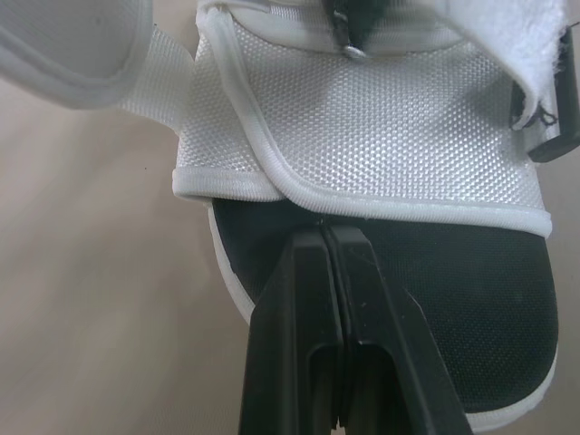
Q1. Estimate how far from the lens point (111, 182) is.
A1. about 0.124 m

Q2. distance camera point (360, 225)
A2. about 0.094 m

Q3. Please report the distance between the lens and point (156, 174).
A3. about 0.125 m

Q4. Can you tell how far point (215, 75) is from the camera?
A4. about 0.103 m

